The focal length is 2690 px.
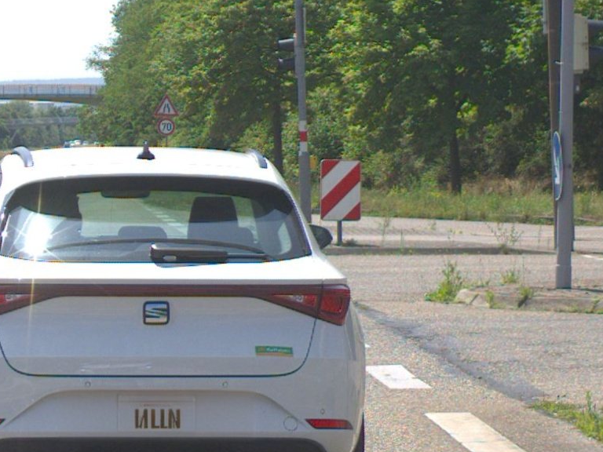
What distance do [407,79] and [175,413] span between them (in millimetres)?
50773

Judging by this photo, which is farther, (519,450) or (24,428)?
(519,450)

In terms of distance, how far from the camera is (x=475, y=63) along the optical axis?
58973 mm

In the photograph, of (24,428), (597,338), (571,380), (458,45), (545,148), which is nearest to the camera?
(24,428)

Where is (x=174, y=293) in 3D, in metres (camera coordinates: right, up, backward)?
(-0.45, -0.24, -9.58)

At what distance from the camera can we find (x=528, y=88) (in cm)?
5979

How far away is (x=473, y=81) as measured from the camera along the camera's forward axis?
5991 centimetres

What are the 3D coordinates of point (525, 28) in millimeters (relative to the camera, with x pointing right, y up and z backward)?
(4880, 4284, -58983)

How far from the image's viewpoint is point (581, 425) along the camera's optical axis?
13.9m

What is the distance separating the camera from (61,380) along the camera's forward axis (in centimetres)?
954

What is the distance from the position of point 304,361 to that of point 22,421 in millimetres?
1029

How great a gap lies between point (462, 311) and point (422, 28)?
1459 inches

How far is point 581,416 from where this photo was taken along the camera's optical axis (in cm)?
1422

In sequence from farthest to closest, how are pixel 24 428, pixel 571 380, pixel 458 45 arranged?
pixel 458 45
pixel 571 380
pixel 24 428

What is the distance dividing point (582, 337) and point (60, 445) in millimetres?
10598

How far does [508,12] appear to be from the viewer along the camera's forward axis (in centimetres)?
5978

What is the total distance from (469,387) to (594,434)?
8.10 ft

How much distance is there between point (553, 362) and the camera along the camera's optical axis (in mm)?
17720

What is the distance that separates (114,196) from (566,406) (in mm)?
5279

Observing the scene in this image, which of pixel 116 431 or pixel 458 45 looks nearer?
pixel 116 431

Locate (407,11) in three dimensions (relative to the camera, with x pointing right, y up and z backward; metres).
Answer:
(2.34, 4.69, -59.45)

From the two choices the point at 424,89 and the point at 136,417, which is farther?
the point at 424,89

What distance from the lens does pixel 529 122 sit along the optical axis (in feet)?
212
